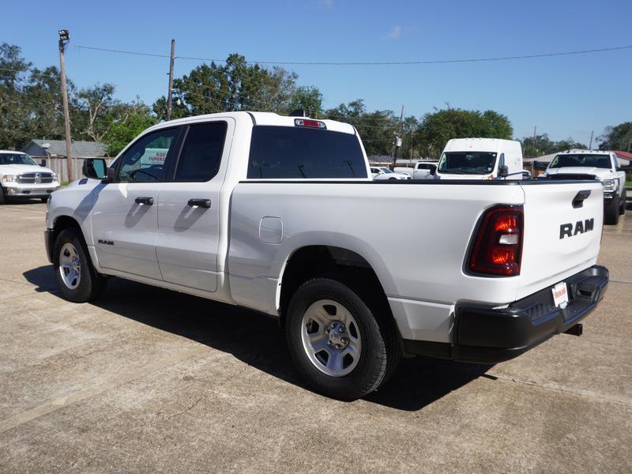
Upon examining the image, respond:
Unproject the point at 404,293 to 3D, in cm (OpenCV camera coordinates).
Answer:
(50, 32, 317)

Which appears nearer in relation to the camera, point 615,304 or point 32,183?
point 615,304

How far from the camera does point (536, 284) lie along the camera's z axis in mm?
3105

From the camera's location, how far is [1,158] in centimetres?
1972

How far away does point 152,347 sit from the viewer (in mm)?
4617

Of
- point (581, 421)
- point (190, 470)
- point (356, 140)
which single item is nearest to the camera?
point (190, 470)

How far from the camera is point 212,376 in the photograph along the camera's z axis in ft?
13.1

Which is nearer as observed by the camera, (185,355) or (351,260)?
(351,260)

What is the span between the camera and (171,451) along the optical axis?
298cm

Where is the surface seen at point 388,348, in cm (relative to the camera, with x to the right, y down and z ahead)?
(44, 67, 335)

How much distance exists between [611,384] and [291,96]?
6523cm

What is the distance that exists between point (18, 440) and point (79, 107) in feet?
273

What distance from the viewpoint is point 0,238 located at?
1079cm

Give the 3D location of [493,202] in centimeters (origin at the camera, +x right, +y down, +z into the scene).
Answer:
(91, -18, 284)

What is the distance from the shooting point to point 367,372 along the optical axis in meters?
3.39

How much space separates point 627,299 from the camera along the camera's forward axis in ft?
20.6

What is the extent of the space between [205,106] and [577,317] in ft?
211

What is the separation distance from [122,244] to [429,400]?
3.08 metres

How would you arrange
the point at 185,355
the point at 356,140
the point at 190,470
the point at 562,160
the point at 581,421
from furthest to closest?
the point at 562,160, the point at 356,140, the point at 185,355, the point at 581,421, the point at 190,470

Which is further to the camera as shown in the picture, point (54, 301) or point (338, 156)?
point (54, 301)

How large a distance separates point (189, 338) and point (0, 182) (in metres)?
16.9

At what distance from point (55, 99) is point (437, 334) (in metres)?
82.1

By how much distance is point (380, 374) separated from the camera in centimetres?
338
